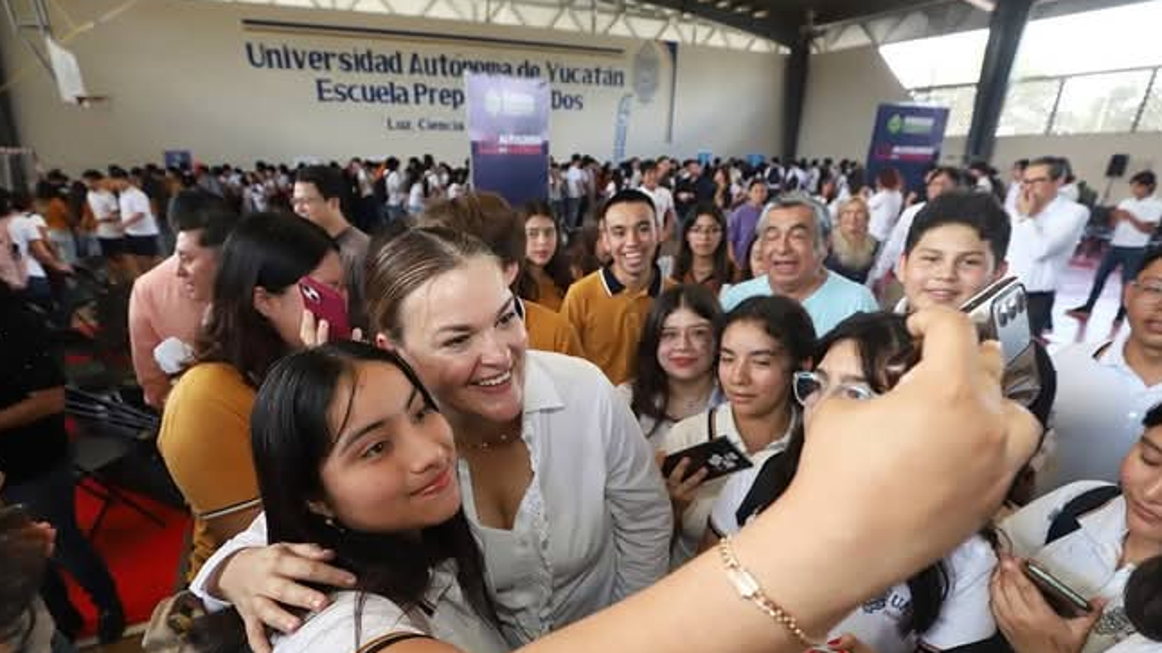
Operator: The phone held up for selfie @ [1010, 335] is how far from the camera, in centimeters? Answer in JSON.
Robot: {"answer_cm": 55.9}
